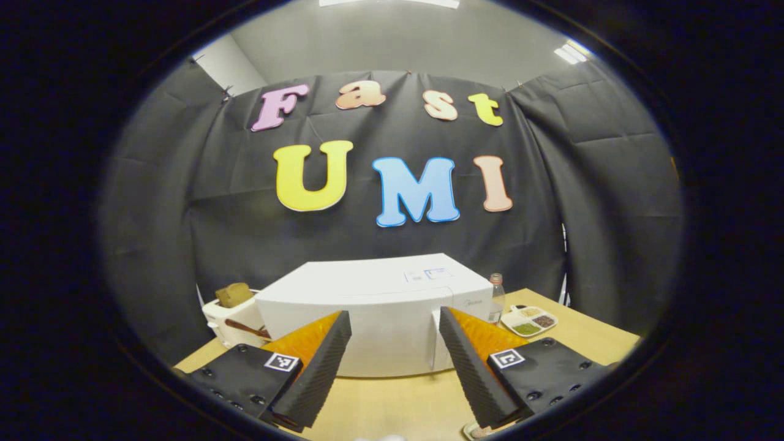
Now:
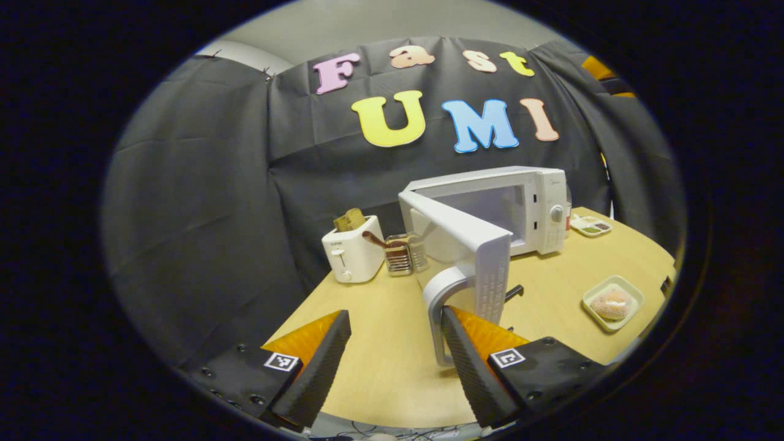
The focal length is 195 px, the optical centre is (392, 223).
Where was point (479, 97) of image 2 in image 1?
[423, 153]
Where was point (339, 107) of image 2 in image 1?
[264, 151]
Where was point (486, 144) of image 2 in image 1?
[417, 217]
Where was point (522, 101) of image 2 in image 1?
[476, 160]
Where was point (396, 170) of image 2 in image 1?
[306, 239]
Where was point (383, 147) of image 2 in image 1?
[294, 210]
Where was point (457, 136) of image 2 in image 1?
[382, 206]
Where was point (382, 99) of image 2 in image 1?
[307, 149]
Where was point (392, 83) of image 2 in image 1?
[327, 128]
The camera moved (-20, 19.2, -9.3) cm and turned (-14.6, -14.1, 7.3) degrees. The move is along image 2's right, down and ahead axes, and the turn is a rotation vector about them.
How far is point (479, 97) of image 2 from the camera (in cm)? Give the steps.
In image 1: (423, 153)
Lens distortion: too large to triangulate
Depth by eye ~ 76.8 cm
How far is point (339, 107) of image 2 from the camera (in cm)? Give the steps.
In image 1: (264, 151)
Lens distortion: too large to triangulate
Depth by eye ~ 84.2 cm
